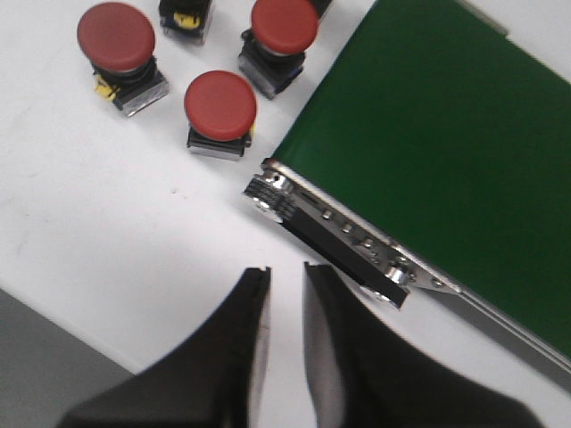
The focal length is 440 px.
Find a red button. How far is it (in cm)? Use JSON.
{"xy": [116, 35], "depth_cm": 22.5}
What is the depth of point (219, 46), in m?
0.31
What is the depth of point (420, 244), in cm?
24.5
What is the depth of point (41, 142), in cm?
28.2
